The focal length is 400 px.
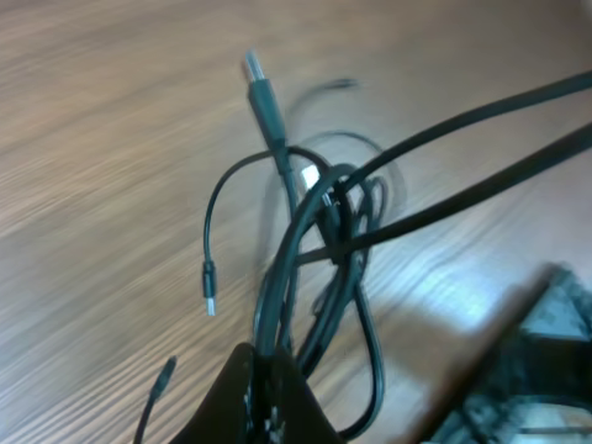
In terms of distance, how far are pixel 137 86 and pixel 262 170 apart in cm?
13.0

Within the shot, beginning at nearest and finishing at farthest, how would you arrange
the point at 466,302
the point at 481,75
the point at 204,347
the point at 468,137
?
1. the point at 204,347
2. the point at 466,302
3. the point at 468,137
4. the point at 481,75

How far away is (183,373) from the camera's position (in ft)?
1.008

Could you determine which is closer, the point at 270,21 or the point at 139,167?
the point at 139,167

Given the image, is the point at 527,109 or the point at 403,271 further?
the point at 527,109

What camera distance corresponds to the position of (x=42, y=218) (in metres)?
0.283

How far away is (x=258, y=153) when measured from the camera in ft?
1.222

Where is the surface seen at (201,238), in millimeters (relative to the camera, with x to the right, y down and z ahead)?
(-80, 14, 334)

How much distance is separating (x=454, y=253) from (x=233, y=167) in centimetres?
26.4

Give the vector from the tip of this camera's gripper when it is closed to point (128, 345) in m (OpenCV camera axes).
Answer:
(-0.119, 0.060, 0.199)

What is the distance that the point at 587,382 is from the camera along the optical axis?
356mm

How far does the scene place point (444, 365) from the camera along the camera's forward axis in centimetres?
42.1

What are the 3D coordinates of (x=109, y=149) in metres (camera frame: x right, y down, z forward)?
(-0.152, -0.059, 0.314)

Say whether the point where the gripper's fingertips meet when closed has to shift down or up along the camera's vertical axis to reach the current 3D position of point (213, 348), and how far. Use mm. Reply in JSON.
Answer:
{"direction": "down", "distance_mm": 69}

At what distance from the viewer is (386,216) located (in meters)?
0.424

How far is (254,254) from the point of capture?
0.352 meters

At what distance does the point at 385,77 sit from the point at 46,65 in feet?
1.118

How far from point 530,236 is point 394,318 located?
239 mm

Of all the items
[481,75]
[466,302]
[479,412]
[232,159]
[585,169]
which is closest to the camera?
[232,159]

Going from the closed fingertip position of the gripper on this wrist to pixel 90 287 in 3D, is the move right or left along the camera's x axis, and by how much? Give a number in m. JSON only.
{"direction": "left", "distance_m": 0.146}

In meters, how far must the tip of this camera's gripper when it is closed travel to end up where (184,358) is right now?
0.241

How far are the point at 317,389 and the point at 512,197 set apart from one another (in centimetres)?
34.5

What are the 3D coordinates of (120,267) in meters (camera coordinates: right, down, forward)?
(-0.137, 0.035, 0.301)

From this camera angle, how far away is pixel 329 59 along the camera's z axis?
43.1cm

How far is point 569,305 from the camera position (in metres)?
0.484

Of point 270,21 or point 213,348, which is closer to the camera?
point 213,348

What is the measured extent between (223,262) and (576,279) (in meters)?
0.439
